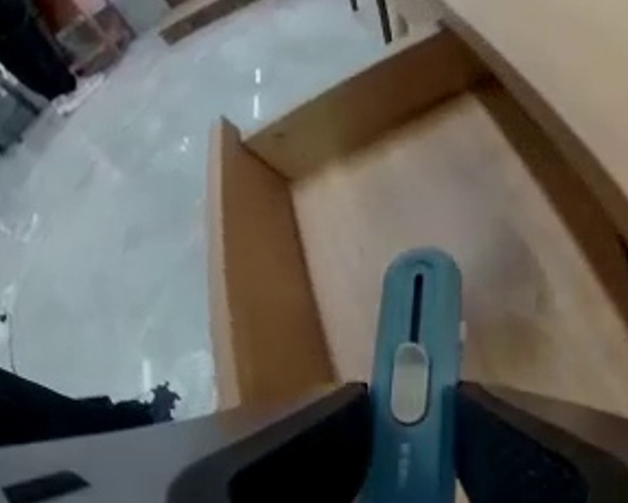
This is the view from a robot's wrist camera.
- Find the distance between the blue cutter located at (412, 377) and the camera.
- about 0.101 m
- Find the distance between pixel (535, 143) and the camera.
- about 0.201 m
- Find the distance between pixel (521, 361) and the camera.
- about 0.160 m
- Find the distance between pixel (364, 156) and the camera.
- about 0.282 m
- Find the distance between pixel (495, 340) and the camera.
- about 0.173 m
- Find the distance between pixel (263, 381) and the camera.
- about 0.175 m
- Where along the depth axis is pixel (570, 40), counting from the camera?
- about 0.102 m
